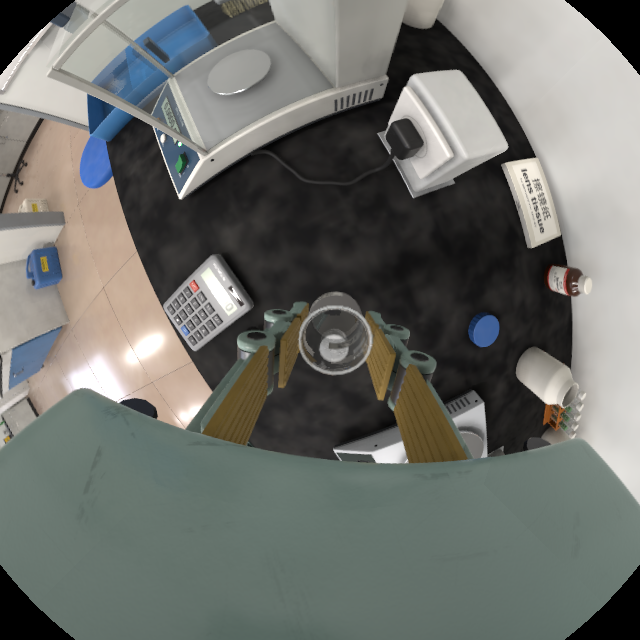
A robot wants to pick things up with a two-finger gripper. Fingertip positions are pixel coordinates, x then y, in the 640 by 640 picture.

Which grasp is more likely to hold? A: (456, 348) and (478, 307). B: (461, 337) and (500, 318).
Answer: B

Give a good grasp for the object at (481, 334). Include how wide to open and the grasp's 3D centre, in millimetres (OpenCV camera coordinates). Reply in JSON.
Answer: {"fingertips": [[470, 348], [492, 308]], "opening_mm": 77, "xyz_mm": [269, 14, 341]}

